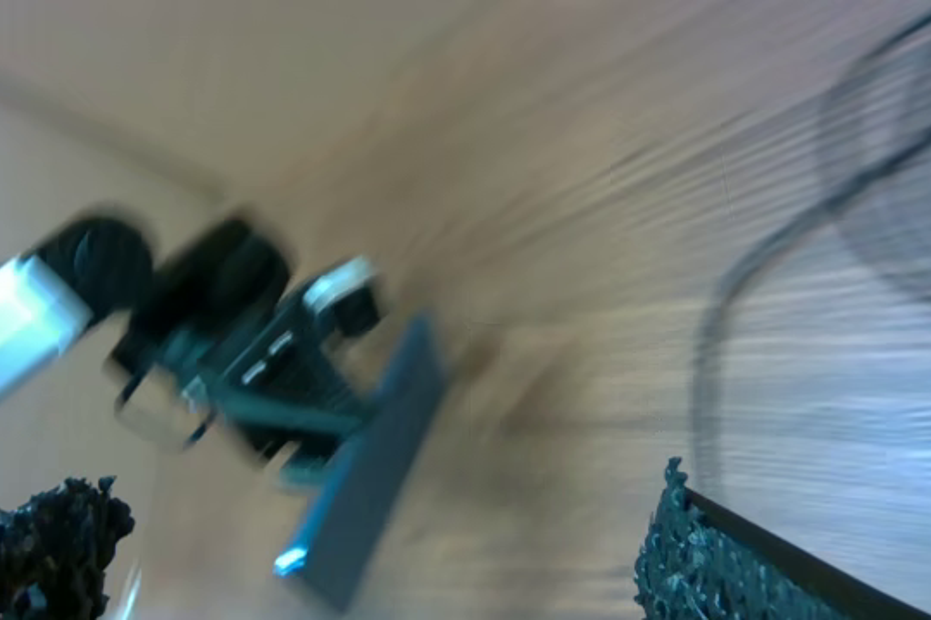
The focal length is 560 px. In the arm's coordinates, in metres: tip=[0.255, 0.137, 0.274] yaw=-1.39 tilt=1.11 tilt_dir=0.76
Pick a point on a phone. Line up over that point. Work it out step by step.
Phone: at (374, 450)
Going straight down, the gripper lands at: (822, 542)
Gap right in the picture ≈ -0.148 m
Gap up in the picture ≈ 0.043 m
Picture right, in the arm's axes = (cos(yaw), sin(yaw)) = (cos(-1.39), sin(-1.39)) = (0.180, -0.984)
Picture up, in the arm's axes = (-sin(yaw), cos(yaw)) = (0.984, 0.180)
Move = gap right · picture right + gap up · picture up = -0.148 · (0.180, -0.984) + 0.043 · (0.984, 0.180) = (0.016, 0.153) m
Goal = tip + move = (0.255, 0.137) + (0.016, 0.153) = (0.271, 0.290) m
Length of the move = √(0.016² + 0.153²) = 0.154 m
Already lined up (within 0.02 m)? 0.154 ≥ 0.02, so no
